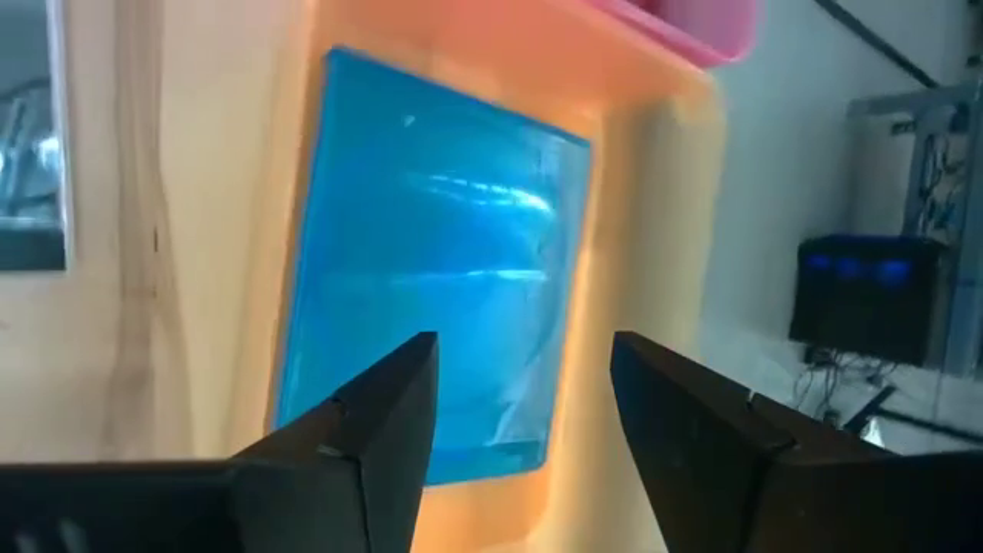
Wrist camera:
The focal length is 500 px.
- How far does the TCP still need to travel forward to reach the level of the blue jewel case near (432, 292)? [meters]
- Approximately 0.108 m.
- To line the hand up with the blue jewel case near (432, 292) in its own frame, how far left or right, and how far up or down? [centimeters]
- Aligning the claw with the blue jewel case near (432, 292) in the end effector's frame takes 3.6 cm to the left and 3.0 cm down.
